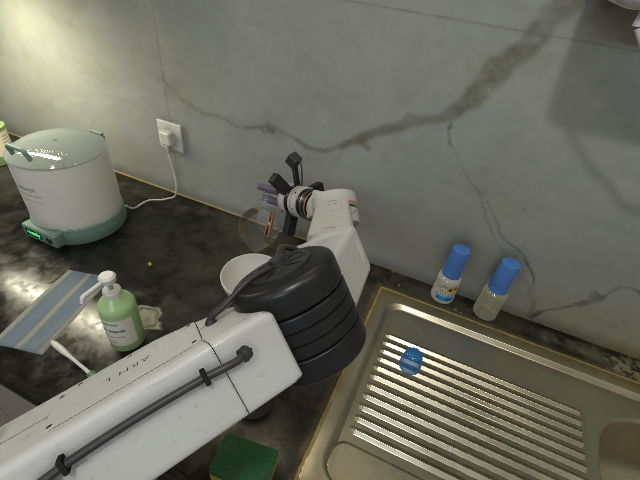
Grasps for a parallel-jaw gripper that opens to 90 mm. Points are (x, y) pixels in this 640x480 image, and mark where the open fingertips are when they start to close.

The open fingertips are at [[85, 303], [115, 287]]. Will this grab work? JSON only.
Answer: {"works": false, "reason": "too_narrow"}

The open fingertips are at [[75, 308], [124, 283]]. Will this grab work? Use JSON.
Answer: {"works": true}

